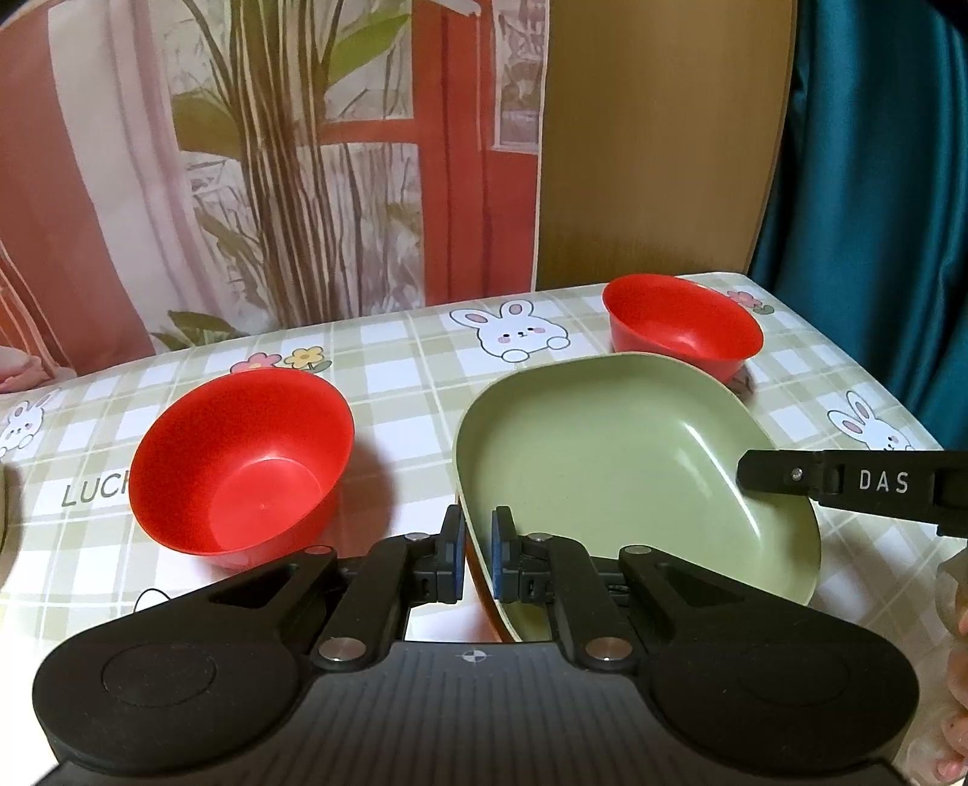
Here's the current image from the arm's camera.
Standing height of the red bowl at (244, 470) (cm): 4.9
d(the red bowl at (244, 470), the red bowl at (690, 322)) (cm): 33.5
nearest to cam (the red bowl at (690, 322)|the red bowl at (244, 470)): red bowl at (244, 470)
